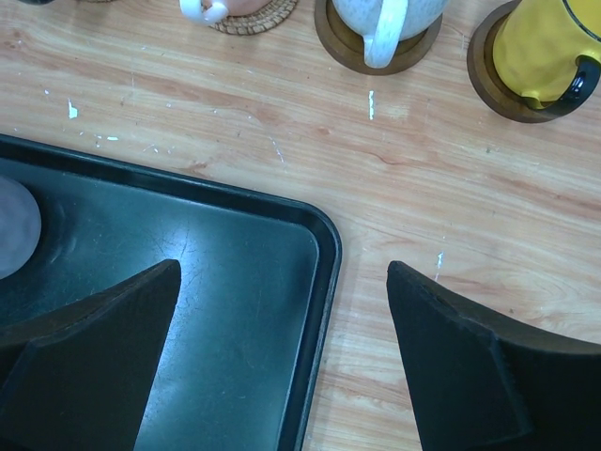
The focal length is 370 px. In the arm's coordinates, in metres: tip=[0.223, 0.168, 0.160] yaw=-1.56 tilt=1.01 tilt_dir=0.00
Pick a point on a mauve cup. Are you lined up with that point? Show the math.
Mauve cup: pixel (20, 210)
Spot straight below the gripper: (284, 273)
Gap right in the image ≈ -0.196 m
Gap up in the image ≈ 0.044 m
Image right, in the arm's axes = (cos(yaw), sin(yaw)) = (cos(-1.56), sin(-1.56)) = (0.011, -1.000)
Image up, in the arm's axes = (-sin(yaw), cos(yaw)) = (1.000, 0.011)
Move = gap right × image right + gap up × image up = -0.196 × (0.011, -1.000) + 0.044 × (1.000, 0.011) = (0.042, 0.196) m
New position = tip + move = (0.223, 0.168) + (0.042, 0.196) = (0.265, 0.364) m
Length of the move = √(0.042² + 0.196²) = 0.200 m
Lined up (within 0.02 m)? 0.200 ≥ 0.02, so no
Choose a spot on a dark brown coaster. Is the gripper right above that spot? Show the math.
Dark brown coaster: pixel (341, 41)
Spot straight below the gripper: (284, 273)
Gap right in the image ≈ 0.046 m
Gap up in the image ≈ 0.194 m
Image right, in the arm's axes = (cos(yaw), sin(yaw)) = (cos(-1.56), sin(-1.56)) = (0.011, -1.000)
Image up, in the arm's axes = (-sin(yaw), cos(yaw)) = (1.000, 0.011)
Move = gap right × image right + gap up × image up = 0.046 × (0.011, -1.000) + 0.194 × (1.000, 0.011) = (0.195, -0.044) m
New position = tip + move = (0.223, 0.168) + (0.195, -0.044) = (0.418, 0.124) m
Length of the move = √(0.195² + (-0.044)²) = 0.200 m
Lined up (within 0.02 m)? 0.200 ≥ 0.02, so no
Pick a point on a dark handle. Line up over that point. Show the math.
Dark handle: pixel (583, 85)
Spot straight below the gripper: (284, 273)
Gap right in the image ≈ 0.188 m
Gap up in the image ≈ 0.118 m
Image right, in the arm's axes = (cos(yaw), sin(yaw)) = (cos(-1.56), sin(-1.56)) = (0.011, -1.000)
Image up, in the arm's axes = (-sin(yaw), cos(yaw)) = (1.000, 0.011)
Move = gap right × image right + gap up × image up = 0.188 × (0.011, -1.000) + 0.118 × (1.000, 0.011) = (0.120, -0.187) m
New position = tip + move = (0.223, 0.168) + (0.120, -0.187) = (0.343, -0.019) m
Length of the move = √(0.120² + (-0.187)²) = 0.222 m
Lined up to begin with (within 0.02 m)? 0.222 ≥ 0.02, so no
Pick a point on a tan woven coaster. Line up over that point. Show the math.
Tan woven coaster: pixel (272, 14)
Spot straight below the gripper: (284, 273)
Gap right in the image ≈ -0.013 m
Gap up in the image ≈ 0.221 m
Image right, in the arm's axes = (cos(yaw), sin(yaw)) = (cos(-1.56), sin(-1.56)) = (0.011, -1.000)
Image up, in the arm's axes = (-sin(yaw), cos(yaw)) = (1.000, 0.011)
Move = gap right × image right + gap up × image up = -0.013 × (0.011, -1.000) + 0.221 × (1.000, 0.011) = (0.221, 0.015) m
New position = tip + move = (0.223, 0.168) + (0.221, 0.015) = (0.444, 0.183) m
Length of the move = √(0.221² + 0.015²) = 0.222 m
Lined up to begin with (within 0.02 m)? 0.222 ≥ 0.02, so no
